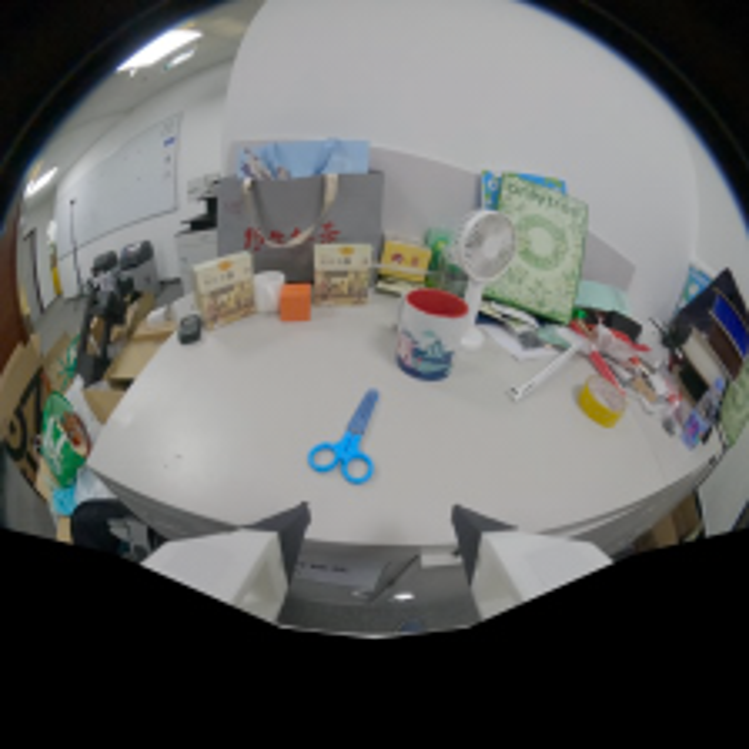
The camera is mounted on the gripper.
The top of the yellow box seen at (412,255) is 0.106 m above the tabletop.
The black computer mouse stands 0.021 m high.
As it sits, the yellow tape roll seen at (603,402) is 0.035 m tall.
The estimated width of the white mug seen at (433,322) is 0.073 m.
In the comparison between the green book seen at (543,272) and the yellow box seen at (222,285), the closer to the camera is the yellow box.
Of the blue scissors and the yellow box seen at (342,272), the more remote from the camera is the yellow box.
